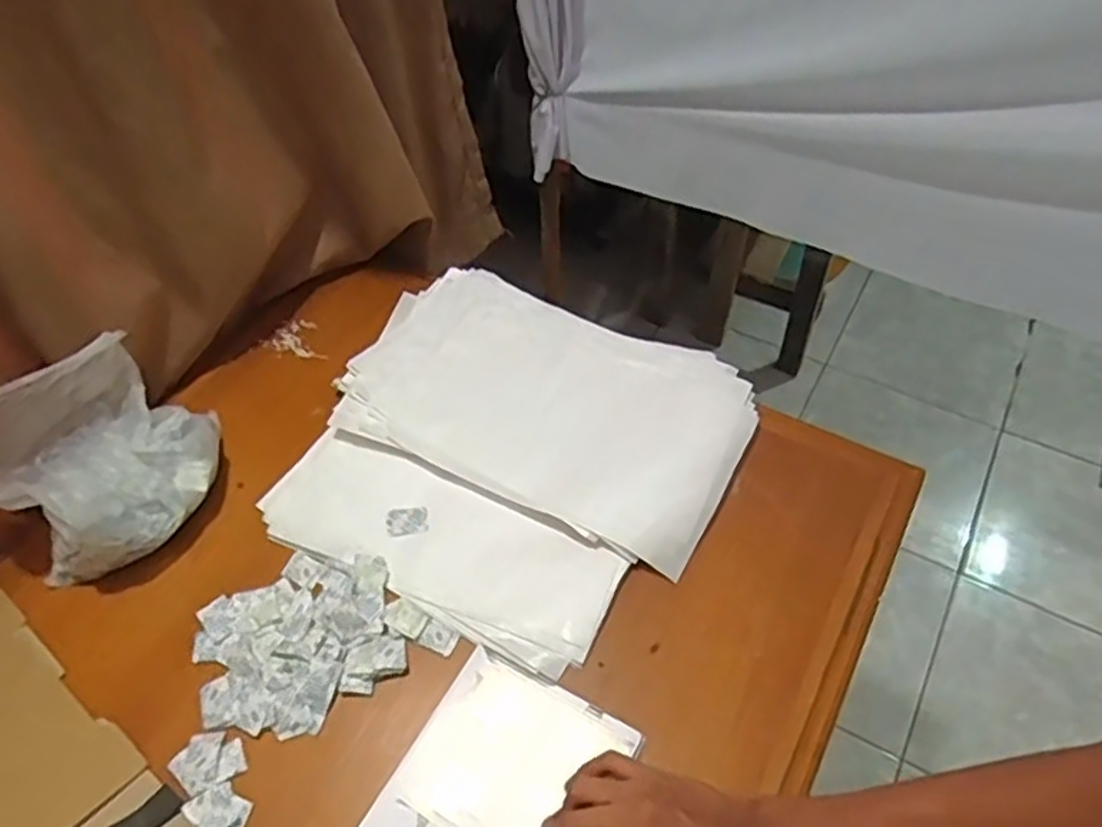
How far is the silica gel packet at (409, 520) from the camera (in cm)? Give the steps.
Edges: (385, 522), (427, 522)
Actual size ≈ 4.3 cm
Size in the image = 427 − 385 = 42 px
Focal length ≈ 800 px
Distance from the camera = focal length × actual size / size in the image = 800 × 4.3 / 42 = 81.9 cm
